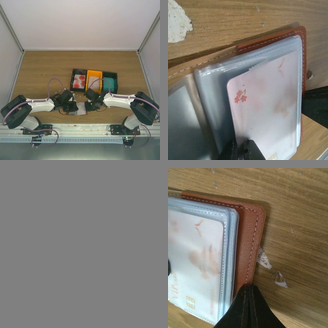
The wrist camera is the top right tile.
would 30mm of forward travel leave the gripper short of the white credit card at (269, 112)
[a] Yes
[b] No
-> b
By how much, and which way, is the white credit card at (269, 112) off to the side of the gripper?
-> right: 0.7in
